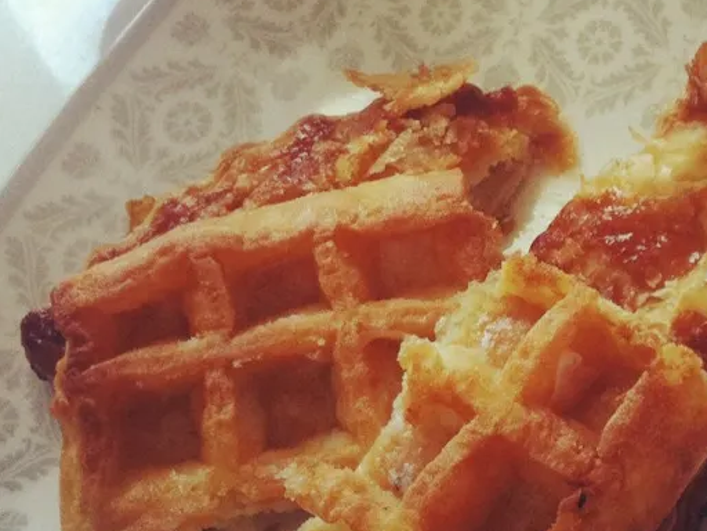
1. Say the depth of the waffle sandwich half located at (352, 159).
approx. 42.8 cm
2. Please estimate the real-world length of the waffle sandwich half located at (352, 159), taking its longest visible dimension.
approx. 12.3 cm
